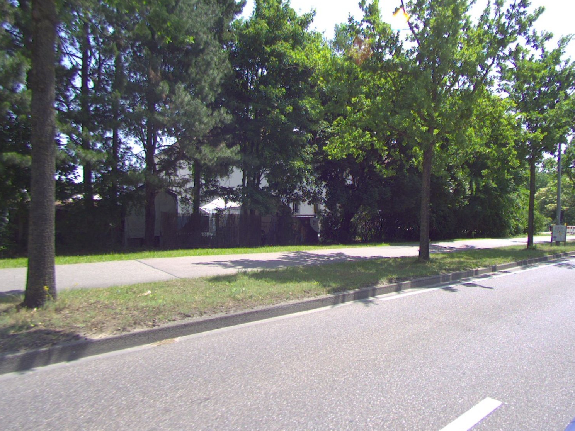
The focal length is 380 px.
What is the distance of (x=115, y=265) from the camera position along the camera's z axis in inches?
359

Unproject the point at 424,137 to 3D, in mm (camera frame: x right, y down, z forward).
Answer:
(3716, -2036, 10377)

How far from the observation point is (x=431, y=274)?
9233 millimetres

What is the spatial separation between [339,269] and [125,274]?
4.99 metres

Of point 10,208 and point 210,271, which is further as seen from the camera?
point 10,208

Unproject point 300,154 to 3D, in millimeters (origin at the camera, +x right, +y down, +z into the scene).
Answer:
(650, -2935, 19172)

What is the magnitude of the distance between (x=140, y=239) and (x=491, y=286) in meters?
18.1

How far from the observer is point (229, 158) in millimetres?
16707

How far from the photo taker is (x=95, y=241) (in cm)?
1695

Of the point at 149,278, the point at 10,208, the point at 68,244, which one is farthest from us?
the point at 10,208

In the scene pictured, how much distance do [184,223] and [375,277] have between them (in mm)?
13557

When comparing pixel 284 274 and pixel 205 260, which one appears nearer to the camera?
pixel 284 274

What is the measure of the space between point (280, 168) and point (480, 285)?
13621 mm

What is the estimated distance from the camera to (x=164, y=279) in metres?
7.67

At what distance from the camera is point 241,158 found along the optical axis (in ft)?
55.9

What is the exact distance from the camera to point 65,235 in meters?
16.3

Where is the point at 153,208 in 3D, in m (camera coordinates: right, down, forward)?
(-7.56, -0.37, 21.70)

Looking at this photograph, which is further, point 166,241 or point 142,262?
point 166,241

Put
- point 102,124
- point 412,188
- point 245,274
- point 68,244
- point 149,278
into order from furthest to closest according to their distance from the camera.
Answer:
point 412,188 → point 68,244 → point 102,124 → point 245,274 → point 149,278

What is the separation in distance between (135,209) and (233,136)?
22.5ft

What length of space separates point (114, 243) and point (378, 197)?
1407cm

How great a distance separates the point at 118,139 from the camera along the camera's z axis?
708 inches

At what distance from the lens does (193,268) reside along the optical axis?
9.01 metres
